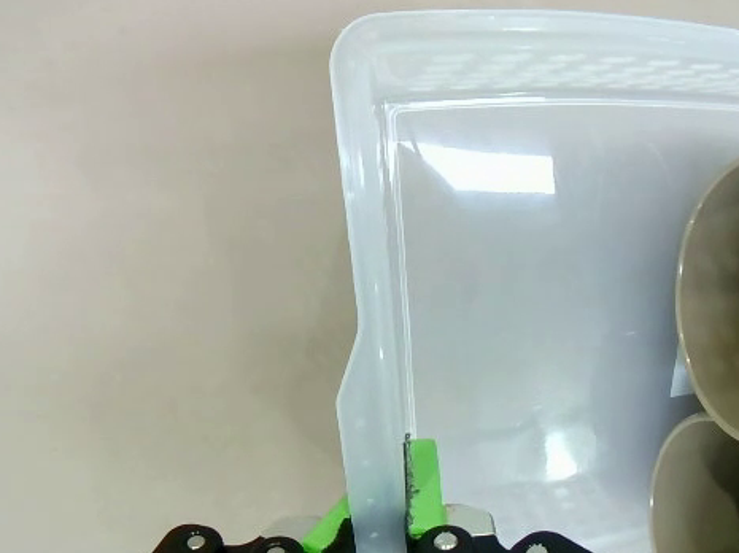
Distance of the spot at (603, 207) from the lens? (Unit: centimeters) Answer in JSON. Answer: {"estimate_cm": 19.0}
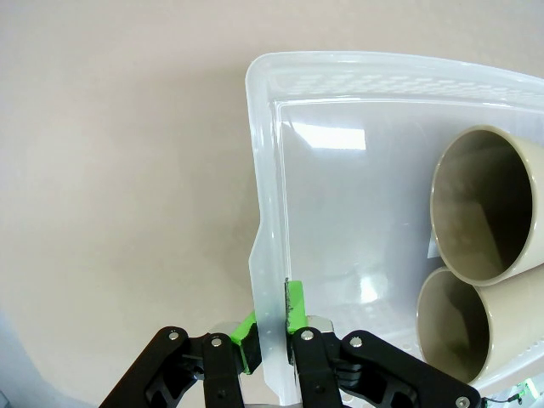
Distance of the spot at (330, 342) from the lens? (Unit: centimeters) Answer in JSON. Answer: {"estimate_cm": 9.7}
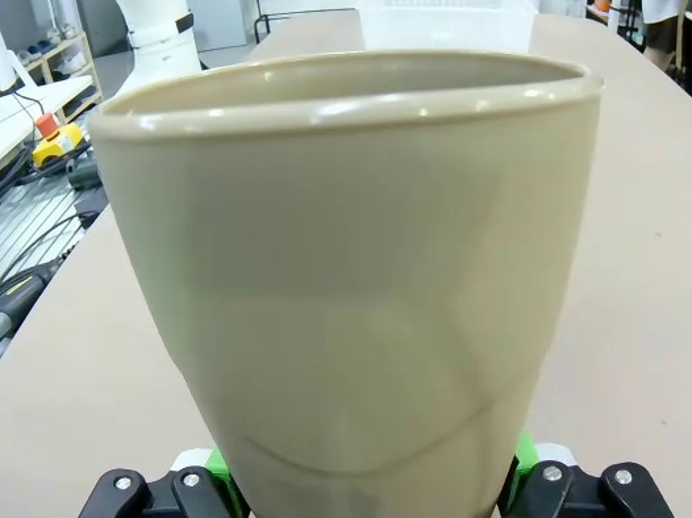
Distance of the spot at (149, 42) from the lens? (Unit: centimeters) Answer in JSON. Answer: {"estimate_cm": 67.4}
